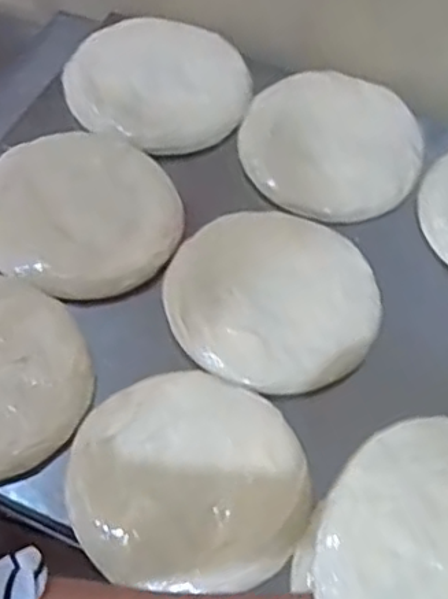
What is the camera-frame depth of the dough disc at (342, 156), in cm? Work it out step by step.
Opposite edges: (237, 147), (424, 147)
Actual span parallel to the image plane ≈ 20.7 cm
Apparent span = 424 - 237 = 187 px
Focal length ≈ 760 px
Depth = focal length × actual span / apparent span = 760 × 20.7 / 187 = 84.1 cm
